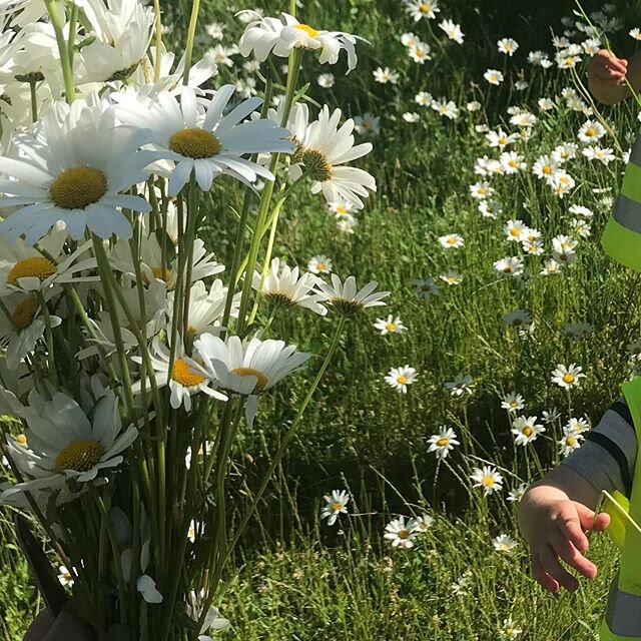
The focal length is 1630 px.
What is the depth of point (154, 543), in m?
0.654
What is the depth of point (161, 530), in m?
0.647
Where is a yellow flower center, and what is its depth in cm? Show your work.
Location: (78, 187)
Opposite edges: (50, 195), (106, 178)
Span in the image = √((106 - 50)² + (195 - 178)²) = 59 px
Actual span ≈ 2.1 cm
Depth = focal length · actual span / span in the image = 1630 · 2.1 / 59 = 58.0 cm
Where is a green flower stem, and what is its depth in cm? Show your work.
Location: (269, 472)
Opposite edges: (200, 625), (345, 318)
Span in the image = √((345 - 200)² + (625 - 318)²) = 340 px
Actual span ≈ 14.1 cm
Depth = focal length · actual span / span in the image = 1630 · 14.1 / 340 = 67.6 cm
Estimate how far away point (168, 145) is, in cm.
58.5
